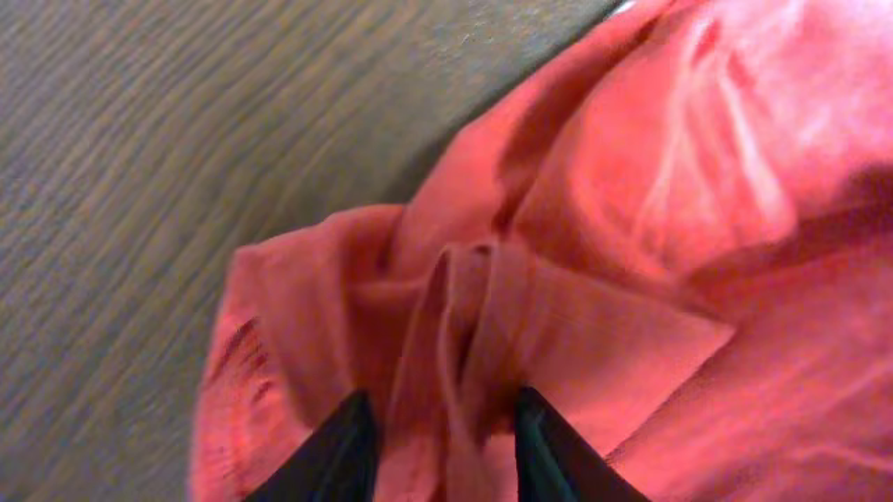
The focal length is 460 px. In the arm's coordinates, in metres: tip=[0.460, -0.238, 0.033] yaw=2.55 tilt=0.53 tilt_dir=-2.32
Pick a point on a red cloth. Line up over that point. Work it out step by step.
Red cloth: at (631, 258)
Where the gripper would land: (435, 381)
Error right in the picture ≈ 0.053 m
Error up in the picture ≈ 0.034 m
Picture right, in the arm's axes = (cos(yaw), sin(yaw)) = (cos(2.55), sin(2.55)) = (-0.830, 0.558)
Picture up, in the arm's axes = (-sin(yaw), cos(yaw)) = (-0.558, -0.830)
Move = error right × picture right + error up × picture up = 0.053 × (-0.830, 0.558) + 0.034 × (-0.558, -0.830) = (-0.063, 0.001) m
Goal = tip + move = (0.460, -0.238) + (-0.063, 0.001) = (0.397, -0.237) m
Length of the move = √((-0.063)² + 0.001²) = 0.063 m
Lined up before the move (within 0.02 m)? 0.063 ≥ 0.02, so no
